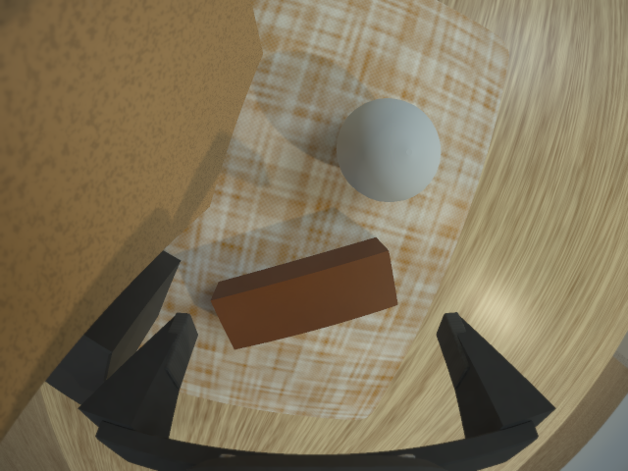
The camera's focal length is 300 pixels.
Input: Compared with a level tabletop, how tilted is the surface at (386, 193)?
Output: 54°
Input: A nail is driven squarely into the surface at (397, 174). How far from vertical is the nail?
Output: 23°
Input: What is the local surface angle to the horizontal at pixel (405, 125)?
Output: 26°
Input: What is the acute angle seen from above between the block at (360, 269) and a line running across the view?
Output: 15°
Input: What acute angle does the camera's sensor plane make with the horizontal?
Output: 18°
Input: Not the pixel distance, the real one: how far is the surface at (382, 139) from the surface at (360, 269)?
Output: 6.0 centimetres
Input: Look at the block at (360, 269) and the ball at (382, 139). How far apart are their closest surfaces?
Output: 2.3 centimetres
